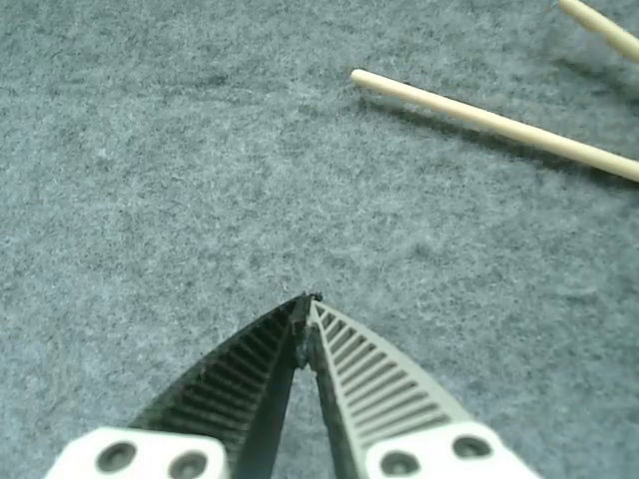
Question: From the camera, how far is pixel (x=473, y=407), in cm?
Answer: 13.8 centimetres

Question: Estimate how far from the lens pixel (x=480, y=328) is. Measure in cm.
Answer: 14.2 centimetres

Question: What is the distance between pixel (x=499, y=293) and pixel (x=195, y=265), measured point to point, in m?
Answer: 0.108 metres

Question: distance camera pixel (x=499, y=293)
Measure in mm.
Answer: 142 millimetres

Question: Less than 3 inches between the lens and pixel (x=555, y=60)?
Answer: No

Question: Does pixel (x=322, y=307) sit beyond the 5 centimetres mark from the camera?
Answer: Yes

